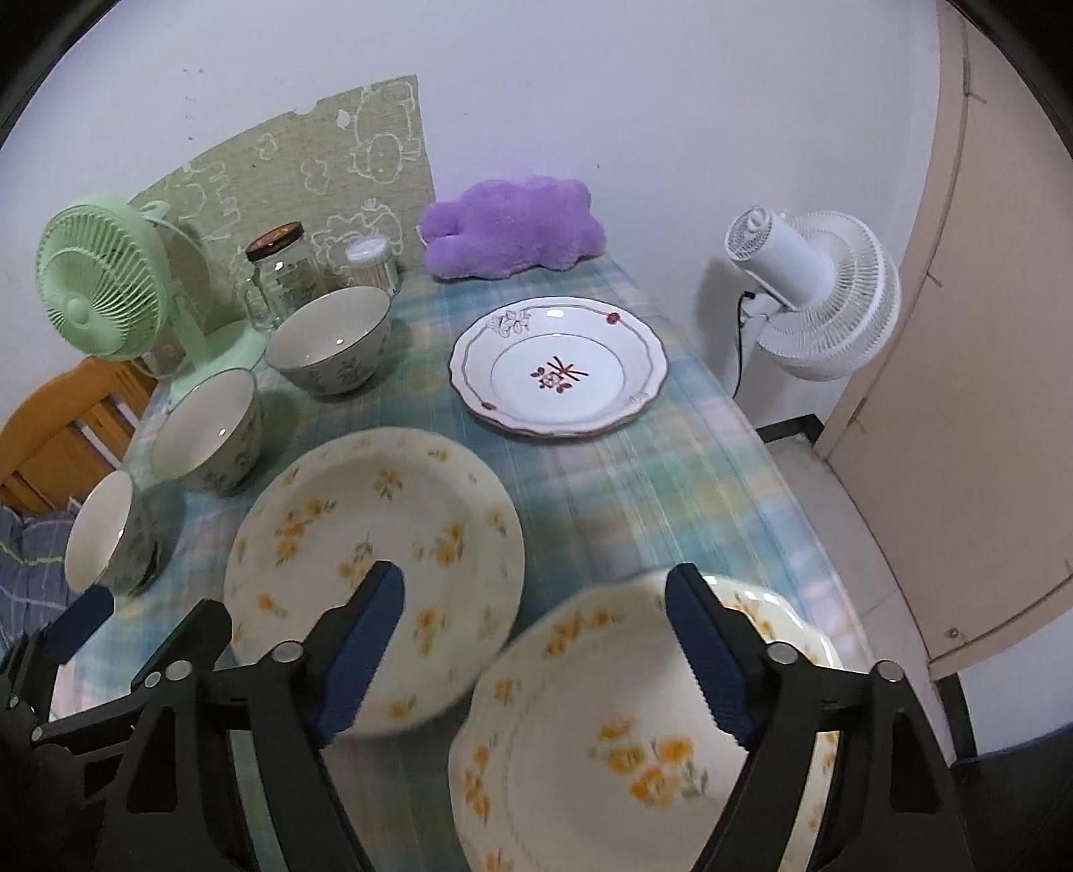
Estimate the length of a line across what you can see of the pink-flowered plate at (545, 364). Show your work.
Actual size ≈ 17.3 cm
Opposite edges: (450, 370), (666, 363)
Apparent size = sqrt((666 - 450)^2 + (370 - 363)^2) = 216 px
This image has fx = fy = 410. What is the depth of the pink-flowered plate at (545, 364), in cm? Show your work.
Distance from the camera = focal length * actual size / apparent size = 410 * 17.3 / 216 = 32.8 cm
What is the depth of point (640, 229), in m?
0.557
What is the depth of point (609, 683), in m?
0.193
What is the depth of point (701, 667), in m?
0.082
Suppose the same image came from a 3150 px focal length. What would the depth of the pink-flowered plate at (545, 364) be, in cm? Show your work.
Distance from the camera = focal length * actual size / apparent size = 3150 * 17.3 / 216 = 252.3 cm
